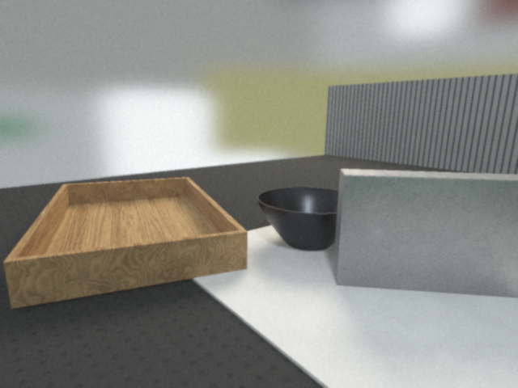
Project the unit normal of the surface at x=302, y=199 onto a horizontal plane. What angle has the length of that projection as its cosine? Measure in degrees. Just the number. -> 29
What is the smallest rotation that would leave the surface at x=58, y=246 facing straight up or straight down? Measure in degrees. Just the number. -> 0
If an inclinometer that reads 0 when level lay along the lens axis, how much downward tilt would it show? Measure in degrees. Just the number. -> 13
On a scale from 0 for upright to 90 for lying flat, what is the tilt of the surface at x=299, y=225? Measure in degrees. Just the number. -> 30
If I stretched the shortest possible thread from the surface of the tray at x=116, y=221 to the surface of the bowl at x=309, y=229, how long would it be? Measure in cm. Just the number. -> 3
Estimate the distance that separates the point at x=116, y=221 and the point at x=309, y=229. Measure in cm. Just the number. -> 24
